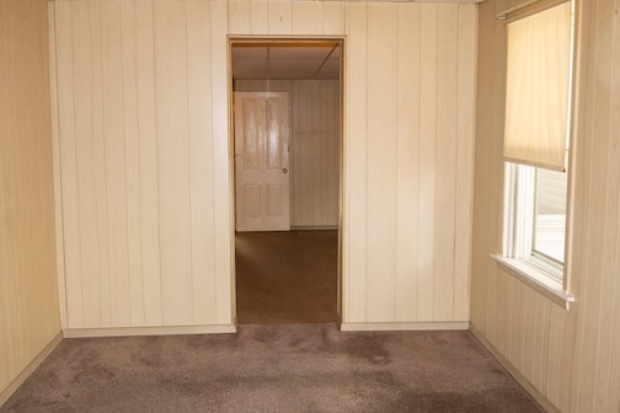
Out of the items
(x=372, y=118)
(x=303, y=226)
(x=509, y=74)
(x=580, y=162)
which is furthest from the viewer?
(x=303, y=226)

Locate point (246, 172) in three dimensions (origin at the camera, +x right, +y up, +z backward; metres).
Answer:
(-0.95, 0.51, -8.64)

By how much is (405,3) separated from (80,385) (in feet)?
11.3

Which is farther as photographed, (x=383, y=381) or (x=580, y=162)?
(x=383, y=381)

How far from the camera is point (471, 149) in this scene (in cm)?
443

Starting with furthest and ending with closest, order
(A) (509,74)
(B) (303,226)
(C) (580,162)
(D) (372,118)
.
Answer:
(B) (303,226) > (D) (372,118) > (A) (509,74) > (C) (580,162)

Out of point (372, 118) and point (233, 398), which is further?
point (372, 118)

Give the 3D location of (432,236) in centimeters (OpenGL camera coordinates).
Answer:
(96, -24, -452)

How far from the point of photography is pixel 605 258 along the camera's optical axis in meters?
2.76

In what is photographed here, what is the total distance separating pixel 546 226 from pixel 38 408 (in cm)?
325

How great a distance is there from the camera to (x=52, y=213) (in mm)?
4270

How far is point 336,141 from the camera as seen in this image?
29.3 ft

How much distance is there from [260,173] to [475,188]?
4.70 meters

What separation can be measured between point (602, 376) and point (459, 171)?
2002 mm

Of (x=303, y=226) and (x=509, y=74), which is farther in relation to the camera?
(x=303, y=226)

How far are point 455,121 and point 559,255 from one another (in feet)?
4.43

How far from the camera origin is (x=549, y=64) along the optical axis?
3190 mm

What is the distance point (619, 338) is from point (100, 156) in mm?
3549

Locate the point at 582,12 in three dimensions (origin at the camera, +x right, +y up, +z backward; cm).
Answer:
(138, 98, -288)

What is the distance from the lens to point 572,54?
2.98m

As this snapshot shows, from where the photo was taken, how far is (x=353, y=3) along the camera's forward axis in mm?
4261

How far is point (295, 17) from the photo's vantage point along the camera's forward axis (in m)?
4.26

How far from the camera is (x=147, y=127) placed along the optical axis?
169 inches
